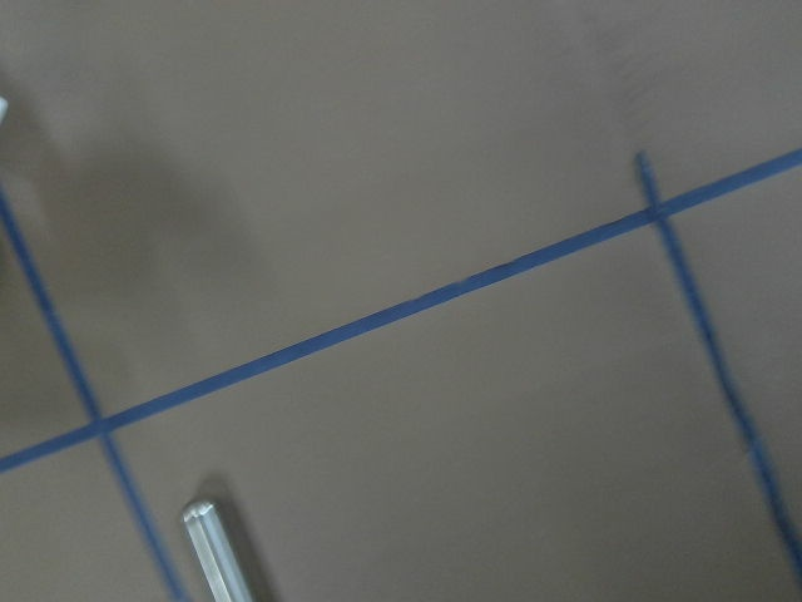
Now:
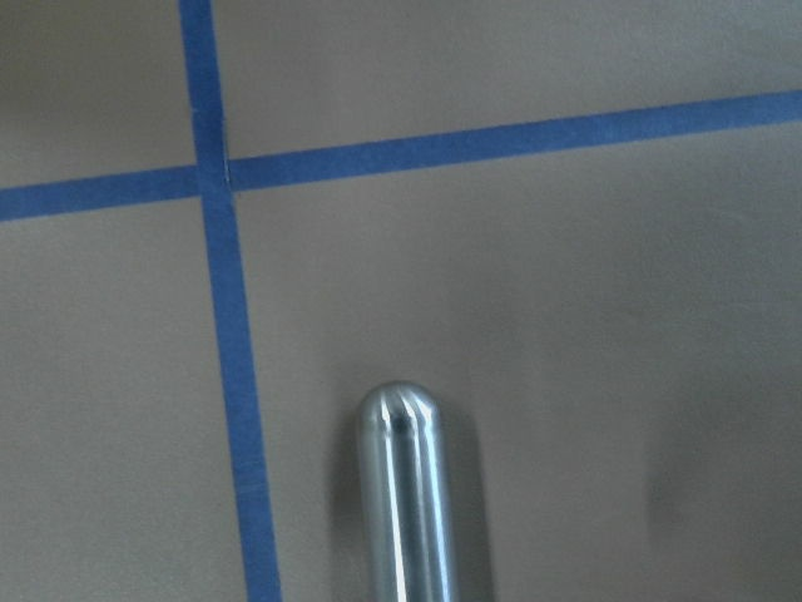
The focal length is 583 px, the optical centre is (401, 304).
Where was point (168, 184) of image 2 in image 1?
[78, 436]
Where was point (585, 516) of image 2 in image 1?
[289, 536]
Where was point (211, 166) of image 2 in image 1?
[93, 424]
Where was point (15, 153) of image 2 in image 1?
[13, 437]
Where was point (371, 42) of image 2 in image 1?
[145, 353]
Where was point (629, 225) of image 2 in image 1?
[278, 407]
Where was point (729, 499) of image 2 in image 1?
[350, 517]
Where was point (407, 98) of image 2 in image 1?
[167, 374]
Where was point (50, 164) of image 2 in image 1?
[28, 439]
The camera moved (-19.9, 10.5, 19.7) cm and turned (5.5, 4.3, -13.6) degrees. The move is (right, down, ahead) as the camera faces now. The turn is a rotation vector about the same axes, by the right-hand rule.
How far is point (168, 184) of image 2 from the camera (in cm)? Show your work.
In image 1: (78, 436)
Lens distortion: small
Corrected for the turn = (78, 436) rotated by (-5.5, -4.3, 13.6) degrees = (-20, 412)
Disparity in y = 412 − 184 = 228 px
Pixels from centre = 412 − 304 = 108 px
Depth = (focal length × move down − pixels from centre × move ahead) ÷ disparity = (583 × 10.5 − 108 × 19.7) ÷ 228 = (6121.5 − 2127.6) ÷ 228 = 3993.9 ÷ 228 = 17.5 cm
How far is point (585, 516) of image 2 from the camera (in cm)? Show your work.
In image 1: (289, 536)
Lens distortion: small
Corrected for the turn = (289, 536) rotated by (-5.5, -4.3, 13.6) degrees = (175, 568)
Disparity in x = 175 − 585 = -410 px
Pixels from centre = 175 − 401 = -226 px
Depth = (focal length × move right − pixels from centre × move ahead) ÷ disparity = (583 × (-19.9) − (-226) × 19.7) ÷ (-410) = (-11601.7 − (-4452.2)) ÷ (-410) = -7149.5 ÷ (-410) = 17.4 cm
